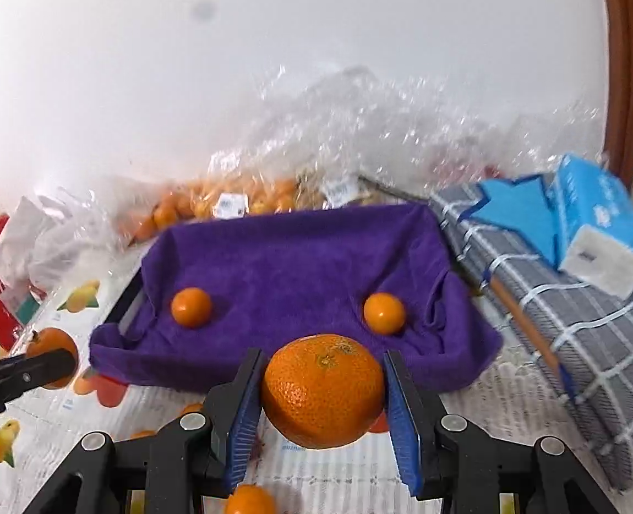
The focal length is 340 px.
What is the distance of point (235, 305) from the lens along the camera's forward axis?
1.070 feet

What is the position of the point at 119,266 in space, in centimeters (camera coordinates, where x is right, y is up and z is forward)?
(-28.9, -1.1, 43.8)

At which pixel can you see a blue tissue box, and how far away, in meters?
(597, 233), 0.208 meters

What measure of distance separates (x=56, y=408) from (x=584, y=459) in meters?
0.466

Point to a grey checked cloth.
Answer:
[619,338]

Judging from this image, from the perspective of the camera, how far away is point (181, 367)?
0.788 feet

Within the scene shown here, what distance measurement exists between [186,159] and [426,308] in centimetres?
46.7

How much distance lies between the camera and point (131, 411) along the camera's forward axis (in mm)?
245

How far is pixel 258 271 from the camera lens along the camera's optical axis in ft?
1.192

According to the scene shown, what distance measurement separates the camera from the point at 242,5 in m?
0.386

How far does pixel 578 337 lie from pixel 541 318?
3.3 cm

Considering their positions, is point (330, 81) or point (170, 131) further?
point (170, 131)

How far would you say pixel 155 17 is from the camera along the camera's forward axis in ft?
1.287

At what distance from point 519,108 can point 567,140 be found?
0.092 m

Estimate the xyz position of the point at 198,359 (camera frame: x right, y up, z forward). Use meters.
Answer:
(-0.090, -0.077, 0.238)

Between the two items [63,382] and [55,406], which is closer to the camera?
[63,382]

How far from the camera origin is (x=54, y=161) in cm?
55.3

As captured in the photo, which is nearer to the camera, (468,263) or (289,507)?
(289,507)

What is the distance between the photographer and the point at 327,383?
9.2 centimetres
